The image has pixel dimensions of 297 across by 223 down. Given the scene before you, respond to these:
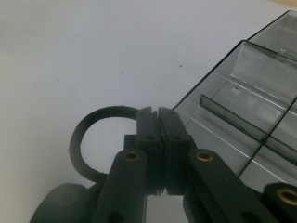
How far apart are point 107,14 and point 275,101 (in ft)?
0.854

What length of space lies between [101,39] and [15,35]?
155 millimetres

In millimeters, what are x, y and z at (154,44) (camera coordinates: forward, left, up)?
(260, -7, 85)

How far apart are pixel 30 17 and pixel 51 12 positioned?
0.130ft

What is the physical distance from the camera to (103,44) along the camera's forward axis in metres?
0.273

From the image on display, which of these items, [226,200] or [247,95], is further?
[247,95]

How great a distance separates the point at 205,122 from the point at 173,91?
0.049 meters

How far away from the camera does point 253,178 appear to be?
0.525ft

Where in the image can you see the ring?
(94, 135)

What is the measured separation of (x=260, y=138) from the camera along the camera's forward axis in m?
0.175

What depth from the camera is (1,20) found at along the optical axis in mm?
344

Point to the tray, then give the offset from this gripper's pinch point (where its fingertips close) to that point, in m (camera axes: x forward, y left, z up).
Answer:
(276, 115), offset (0.074, -0.112, 0.003)

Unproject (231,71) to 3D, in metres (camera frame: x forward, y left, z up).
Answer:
(0.211, -0.085, 0.040)

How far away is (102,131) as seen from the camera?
199 millimetres

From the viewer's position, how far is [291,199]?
56mm

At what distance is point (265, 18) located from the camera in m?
0.263

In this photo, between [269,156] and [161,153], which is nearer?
[161,153]

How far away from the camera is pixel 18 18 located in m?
0.342

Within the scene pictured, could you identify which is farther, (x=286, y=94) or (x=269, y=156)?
(x=286, y=94)
